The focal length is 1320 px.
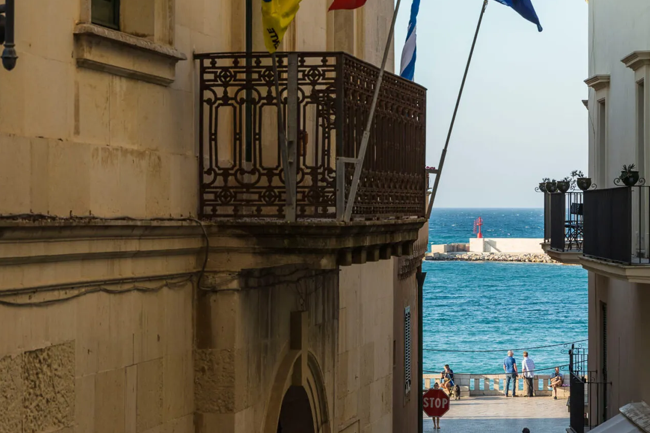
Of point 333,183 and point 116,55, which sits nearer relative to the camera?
point 116,55

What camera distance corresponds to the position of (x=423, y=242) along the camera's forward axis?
31.6 metres

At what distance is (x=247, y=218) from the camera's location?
10040 millimetres

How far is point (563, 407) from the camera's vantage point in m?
43.4

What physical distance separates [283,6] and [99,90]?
182 centimetres

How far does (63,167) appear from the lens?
25.1 feet

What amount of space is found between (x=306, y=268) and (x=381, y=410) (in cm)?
472

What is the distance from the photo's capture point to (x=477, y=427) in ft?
128

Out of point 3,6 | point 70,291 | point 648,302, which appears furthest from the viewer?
point 648,302

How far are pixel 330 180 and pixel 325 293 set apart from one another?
125 inches

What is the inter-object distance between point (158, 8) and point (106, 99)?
1.15 m

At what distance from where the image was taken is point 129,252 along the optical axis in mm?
8659

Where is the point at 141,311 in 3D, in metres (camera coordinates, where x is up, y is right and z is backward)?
(-0.64, -1.24, -8.92)

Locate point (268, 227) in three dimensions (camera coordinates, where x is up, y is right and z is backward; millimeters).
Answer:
(-80, -416, -9734)

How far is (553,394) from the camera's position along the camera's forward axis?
156ft

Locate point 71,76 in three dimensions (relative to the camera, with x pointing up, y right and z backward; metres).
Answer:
(0.83, -1.50, -7.80)

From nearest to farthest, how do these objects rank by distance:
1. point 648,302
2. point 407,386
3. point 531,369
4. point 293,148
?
1. point 293,148
2. point 648,302
3. point 407,386
4. point 531,369

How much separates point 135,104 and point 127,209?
0.71m

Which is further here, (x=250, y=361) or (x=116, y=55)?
(x=250, y=361)

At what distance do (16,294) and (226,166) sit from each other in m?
3.49

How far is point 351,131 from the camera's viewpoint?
1040cm

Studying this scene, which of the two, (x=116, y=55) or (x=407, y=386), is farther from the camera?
(x=407, y=386)

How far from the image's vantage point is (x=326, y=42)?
46.3ft
